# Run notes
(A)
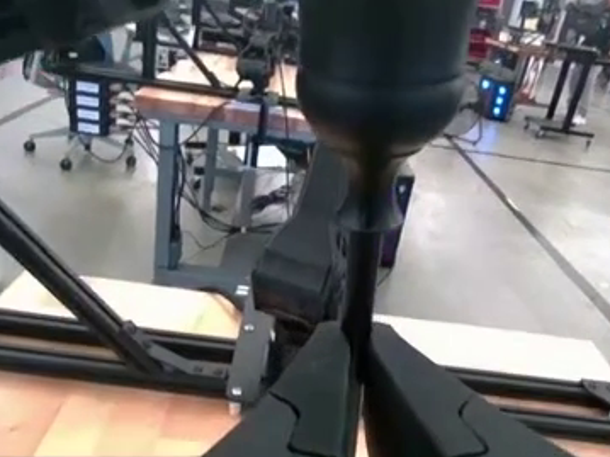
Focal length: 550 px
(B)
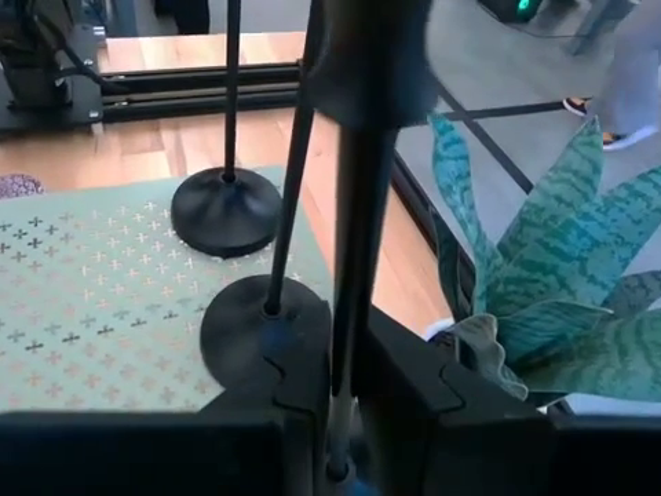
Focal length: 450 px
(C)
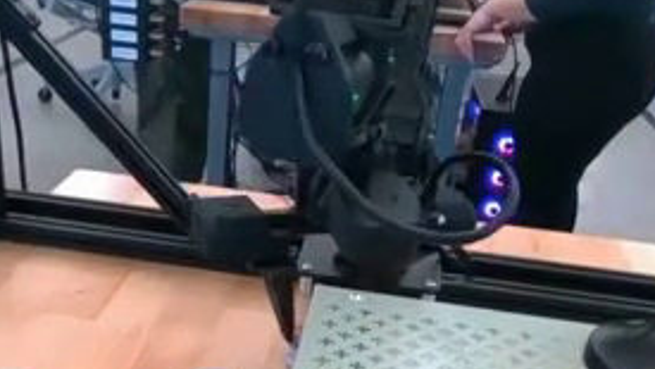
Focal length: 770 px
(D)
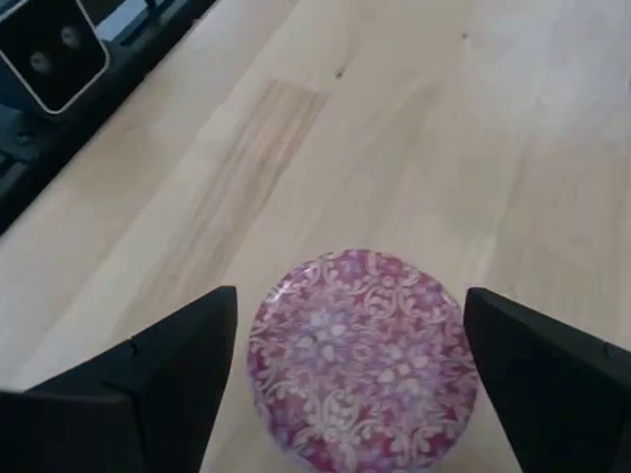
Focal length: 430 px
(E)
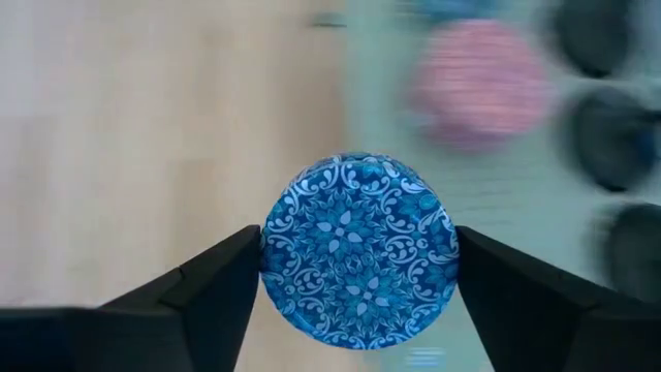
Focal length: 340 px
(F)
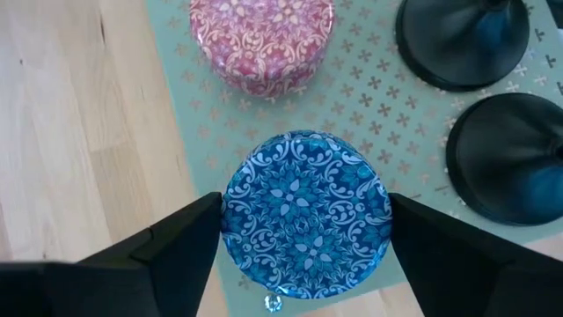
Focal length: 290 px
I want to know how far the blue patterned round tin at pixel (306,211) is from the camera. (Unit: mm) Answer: approximately 97 mm
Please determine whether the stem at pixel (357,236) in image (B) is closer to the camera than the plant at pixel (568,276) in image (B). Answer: yep
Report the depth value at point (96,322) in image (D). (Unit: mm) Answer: approximately 154 mm
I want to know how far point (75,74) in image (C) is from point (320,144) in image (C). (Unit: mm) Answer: approximately 314 mm
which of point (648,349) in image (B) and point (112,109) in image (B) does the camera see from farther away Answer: point (112,109) in image (B)
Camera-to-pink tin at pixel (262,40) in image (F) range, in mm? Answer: approximately 115 mm
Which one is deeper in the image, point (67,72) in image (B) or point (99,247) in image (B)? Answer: point (67,72) in image (B)
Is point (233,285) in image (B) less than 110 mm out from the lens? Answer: nope
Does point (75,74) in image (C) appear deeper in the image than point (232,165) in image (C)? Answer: nope
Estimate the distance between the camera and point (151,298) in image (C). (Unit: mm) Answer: approximately 631 mm
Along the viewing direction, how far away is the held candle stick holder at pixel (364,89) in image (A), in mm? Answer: approximately 84 mm
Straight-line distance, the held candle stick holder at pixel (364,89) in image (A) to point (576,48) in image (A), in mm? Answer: approximately 5525 mm
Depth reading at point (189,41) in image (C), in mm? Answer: approximately 2052 mm
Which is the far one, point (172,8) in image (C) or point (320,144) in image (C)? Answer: point (172,8) in image (C)
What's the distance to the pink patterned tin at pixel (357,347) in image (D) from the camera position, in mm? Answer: approximately 105 mm
